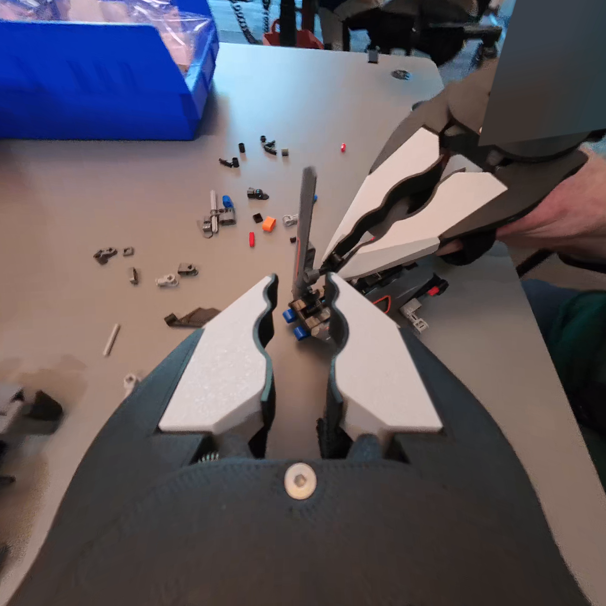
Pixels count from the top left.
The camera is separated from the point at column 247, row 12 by two hundred twenty-seven centimetres.
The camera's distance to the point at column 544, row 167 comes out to thirteen centimetres.
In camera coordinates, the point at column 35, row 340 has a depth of nineteen centimetres.
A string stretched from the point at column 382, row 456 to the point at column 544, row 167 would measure sixteen centimetres.
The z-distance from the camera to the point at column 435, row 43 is one hundred thirty-eight centimetres.
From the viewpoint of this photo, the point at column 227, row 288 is twenty-two centimetres away.
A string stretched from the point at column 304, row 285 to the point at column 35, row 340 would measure twenty centimetres.
